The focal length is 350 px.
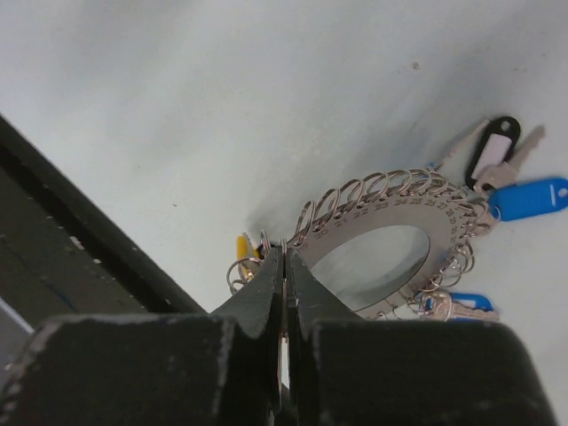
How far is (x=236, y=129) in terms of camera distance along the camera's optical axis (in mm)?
253

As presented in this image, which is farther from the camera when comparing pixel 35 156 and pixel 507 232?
pixel 35 156

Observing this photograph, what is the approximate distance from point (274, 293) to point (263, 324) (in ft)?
0.07

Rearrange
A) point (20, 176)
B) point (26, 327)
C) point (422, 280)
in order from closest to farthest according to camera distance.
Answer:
point (422, 280), point (20, 176), point (26, 327)

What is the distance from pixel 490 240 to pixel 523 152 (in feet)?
0.20

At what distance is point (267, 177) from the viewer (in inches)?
10.15

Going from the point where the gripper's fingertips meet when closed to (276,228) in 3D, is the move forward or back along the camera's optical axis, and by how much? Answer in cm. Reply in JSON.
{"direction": "forward", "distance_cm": 11.7}

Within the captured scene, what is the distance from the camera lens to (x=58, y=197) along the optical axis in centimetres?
31.6

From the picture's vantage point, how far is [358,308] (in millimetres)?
268

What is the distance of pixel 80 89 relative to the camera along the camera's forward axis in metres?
0.27

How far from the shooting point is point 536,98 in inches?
8.14

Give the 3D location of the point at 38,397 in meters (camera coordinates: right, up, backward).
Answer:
(-0.022, -0.016, -0.030)

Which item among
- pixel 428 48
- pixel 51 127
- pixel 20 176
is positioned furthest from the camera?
pixel 20 176

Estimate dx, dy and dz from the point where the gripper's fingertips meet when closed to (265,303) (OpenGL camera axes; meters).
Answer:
(-0.004, -0.005, 0.064)

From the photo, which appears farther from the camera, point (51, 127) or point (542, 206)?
point (51, 127)

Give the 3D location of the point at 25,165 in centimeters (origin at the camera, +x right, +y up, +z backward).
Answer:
(-24.2, 4.6, -31.6)

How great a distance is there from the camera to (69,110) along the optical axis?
28.1 centimetres

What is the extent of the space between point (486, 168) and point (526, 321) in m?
0.11

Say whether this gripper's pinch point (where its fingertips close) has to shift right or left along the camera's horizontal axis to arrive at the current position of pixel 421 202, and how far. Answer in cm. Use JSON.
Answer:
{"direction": "right", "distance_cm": 7.4}

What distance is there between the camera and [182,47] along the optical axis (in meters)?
0.25

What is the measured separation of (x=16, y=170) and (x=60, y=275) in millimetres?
104

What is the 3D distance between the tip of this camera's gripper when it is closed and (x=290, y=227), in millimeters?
115

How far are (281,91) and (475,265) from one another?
0.592 ft

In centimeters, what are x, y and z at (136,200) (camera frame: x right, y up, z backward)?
(-12.7, 1.3, -28.9)

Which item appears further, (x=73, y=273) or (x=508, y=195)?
(x=73, y=273)

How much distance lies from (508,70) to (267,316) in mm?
218

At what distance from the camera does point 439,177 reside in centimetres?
19.8
